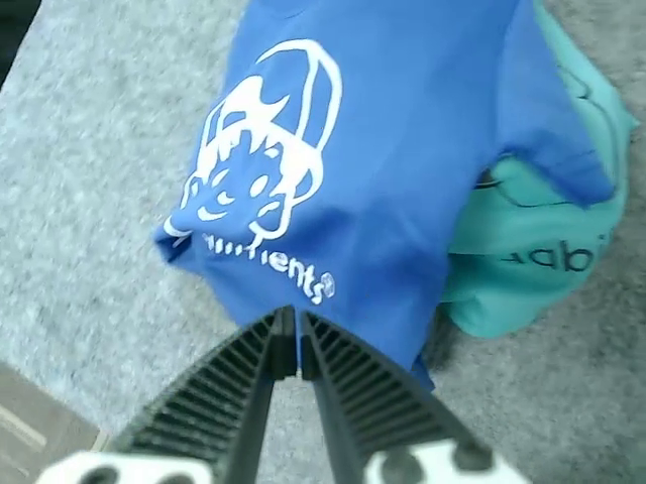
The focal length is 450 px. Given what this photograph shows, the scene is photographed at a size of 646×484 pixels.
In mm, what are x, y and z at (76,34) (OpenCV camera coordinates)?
(-192, -163, 356)

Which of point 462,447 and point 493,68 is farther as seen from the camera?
point 493,68

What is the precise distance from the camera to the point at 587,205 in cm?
16.2

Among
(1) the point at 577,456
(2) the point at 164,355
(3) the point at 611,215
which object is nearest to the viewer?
(3) the point at 611,215

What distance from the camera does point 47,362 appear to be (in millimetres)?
332

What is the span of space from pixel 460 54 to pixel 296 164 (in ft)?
0.27

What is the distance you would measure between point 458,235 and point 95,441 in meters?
1.34

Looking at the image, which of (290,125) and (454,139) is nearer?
(454,139)

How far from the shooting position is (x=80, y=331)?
329 mm

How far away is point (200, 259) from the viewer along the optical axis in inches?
11.24

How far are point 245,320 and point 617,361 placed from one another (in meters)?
0.21

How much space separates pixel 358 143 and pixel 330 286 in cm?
6.8

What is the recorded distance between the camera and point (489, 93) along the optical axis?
0.17 metres

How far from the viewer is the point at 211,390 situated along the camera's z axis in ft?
0.31

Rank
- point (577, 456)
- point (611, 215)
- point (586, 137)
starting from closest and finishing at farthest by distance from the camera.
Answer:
point (586, 137), point (611, 215), point (577, 456)

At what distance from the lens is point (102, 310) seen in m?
0.33

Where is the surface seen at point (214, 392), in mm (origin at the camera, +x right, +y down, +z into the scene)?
(-22, 31, 95)

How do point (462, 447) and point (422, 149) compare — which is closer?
point (462, 447)

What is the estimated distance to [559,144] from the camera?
0.16 metres

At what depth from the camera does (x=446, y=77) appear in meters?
0.18

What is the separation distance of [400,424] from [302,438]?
22.2 centimetres

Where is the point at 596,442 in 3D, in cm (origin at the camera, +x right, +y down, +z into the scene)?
(15.2, 11.0, 25.2)

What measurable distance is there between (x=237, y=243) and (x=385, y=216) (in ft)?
0.29
